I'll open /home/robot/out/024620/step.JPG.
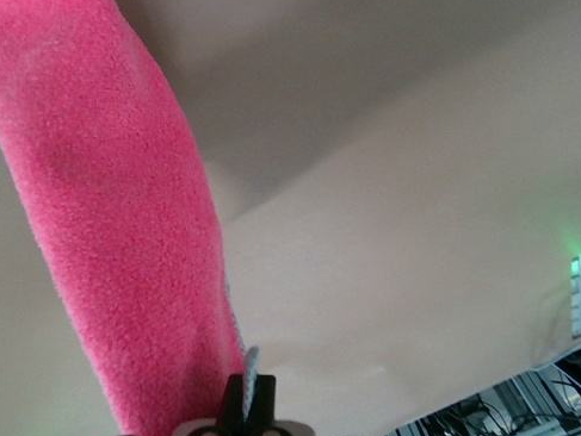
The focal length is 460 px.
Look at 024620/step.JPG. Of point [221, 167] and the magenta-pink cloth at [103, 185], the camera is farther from point [221, 167].
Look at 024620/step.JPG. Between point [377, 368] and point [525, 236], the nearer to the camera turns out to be point [525, 236].
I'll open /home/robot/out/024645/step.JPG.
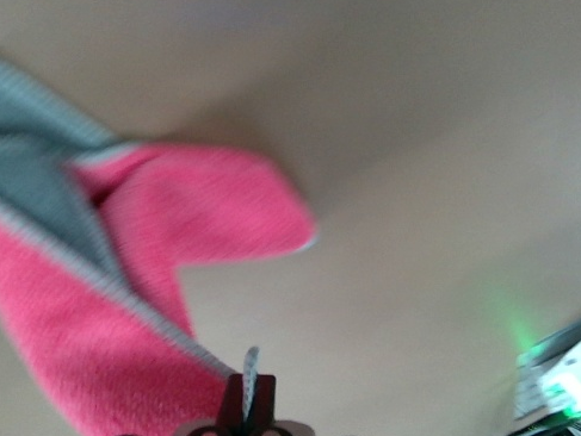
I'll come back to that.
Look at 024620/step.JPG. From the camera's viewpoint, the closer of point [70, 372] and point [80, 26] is point [80, 26].
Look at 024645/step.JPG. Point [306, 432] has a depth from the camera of 12.7 centimetres.
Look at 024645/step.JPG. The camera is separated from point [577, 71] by 26.5 centimetres.
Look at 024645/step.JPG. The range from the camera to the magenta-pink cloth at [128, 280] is 19.7 centimetres.
